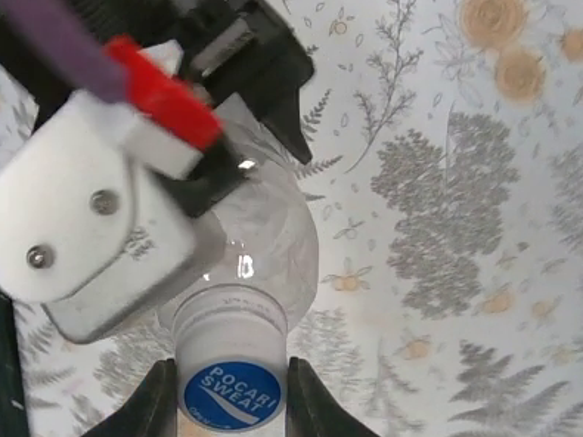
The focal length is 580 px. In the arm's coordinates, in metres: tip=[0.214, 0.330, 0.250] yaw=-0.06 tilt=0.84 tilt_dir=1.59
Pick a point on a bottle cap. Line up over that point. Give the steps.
Bottle cap: pixel (229, 328)
Where the gripper would land: (235, 373)
Gap right in the picture: about 0.000 m
Gap up in the picture: about 0.013 m
Picture right, in the arm's axes = (cos(yaw), sin(yaw)) = (cos(-0.06), sin(-0.06)) = (0.998, -0.060)
Picture up, in the arm's axes = (-sin(yaw), cos(yaw)) = (0.060, 0.998)
Move = gap right * picture right + gap up * picture up = 0.000 * (0.998, -0.060) + 0.013 * (0.060, 0.998) = (0.001, 0.013) m
New position = tip + move = (0.214, 0.330) + (0.001, 0.013) = (0.215, 0.343) m
Length of the move = sqrt(0.001^2 + 0.013^2) = 0.013 m
Lined up already (within 0.02 m)? 0.013 < 0.02, so yes
